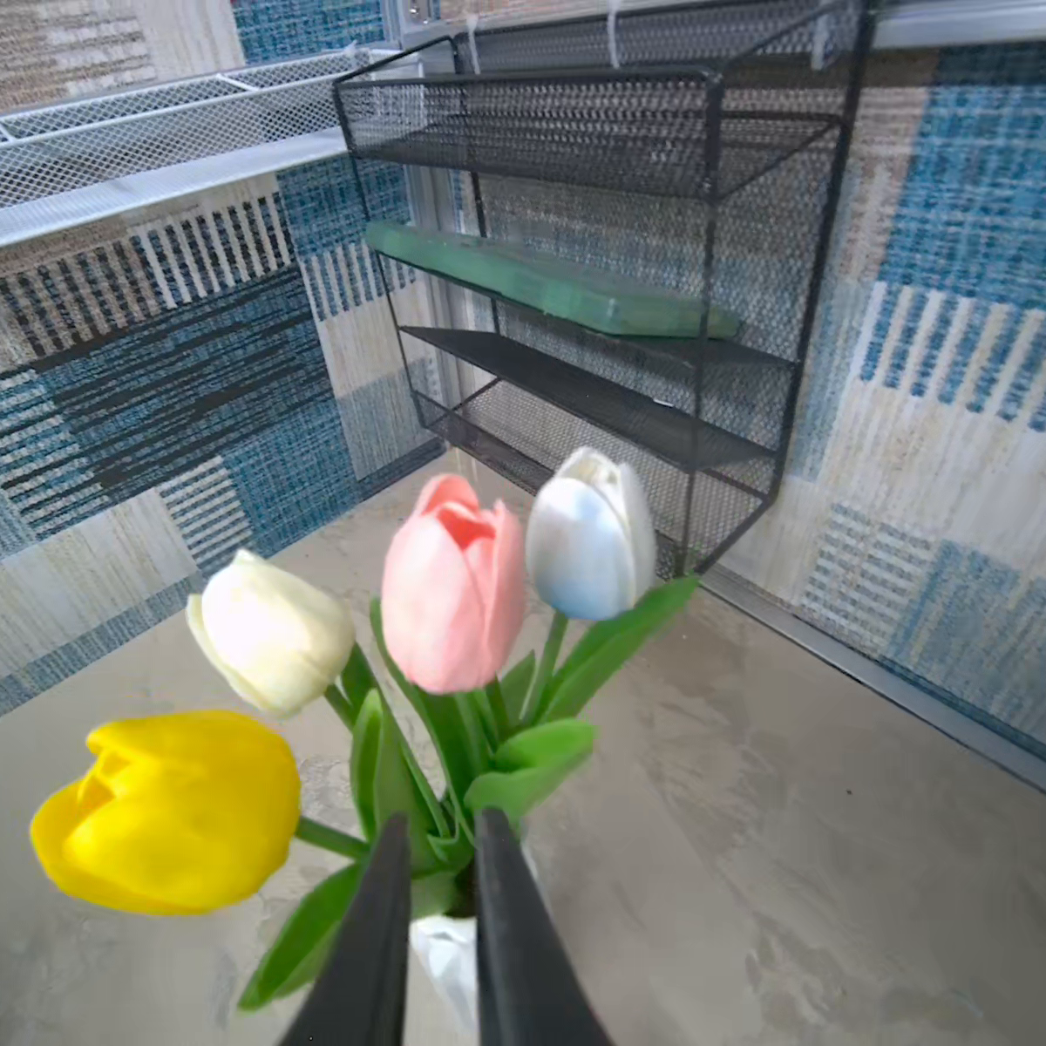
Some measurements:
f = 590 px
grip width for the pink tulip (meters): 0.03
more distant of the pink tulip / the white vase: white vase
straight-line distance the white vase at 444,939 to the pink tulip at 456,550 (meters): 0.16
